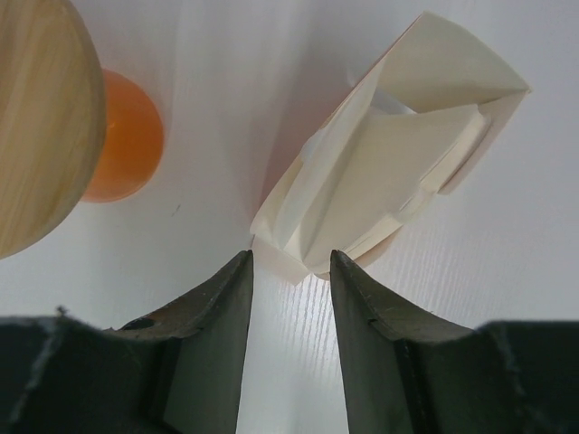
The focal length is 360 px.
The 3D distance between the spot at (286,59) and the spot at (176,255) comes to 16cm.
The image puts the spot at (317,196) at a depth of 26cm.
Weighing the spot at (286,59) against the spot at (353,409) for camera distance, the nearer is the spot at (353,409).
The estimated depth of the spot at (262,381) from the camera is 28cm.
